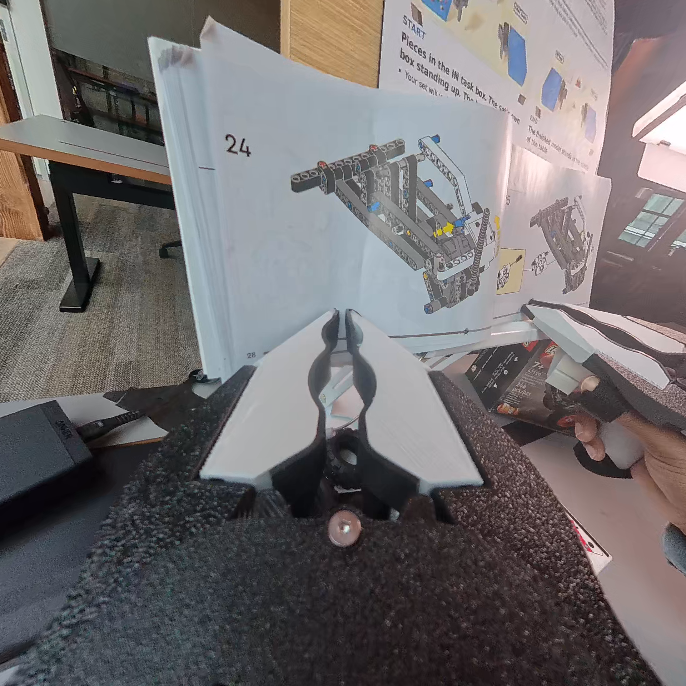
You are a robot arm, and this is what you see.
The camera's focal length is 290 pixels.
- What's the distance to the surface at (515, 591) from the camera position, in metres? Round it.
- about 0.04 metres
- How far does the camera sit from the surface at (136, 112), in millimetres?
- about 2598 millimetres
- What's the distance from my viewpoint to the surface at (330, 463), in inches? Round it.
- about 10 inches
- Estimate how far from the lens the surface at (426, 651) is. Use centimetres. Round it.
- about 4 centimetres
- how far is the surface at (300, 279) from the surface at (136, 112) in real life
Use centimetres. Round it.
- about 370 centimetres
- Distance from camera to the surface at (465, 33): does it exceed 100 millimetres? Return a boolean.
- true
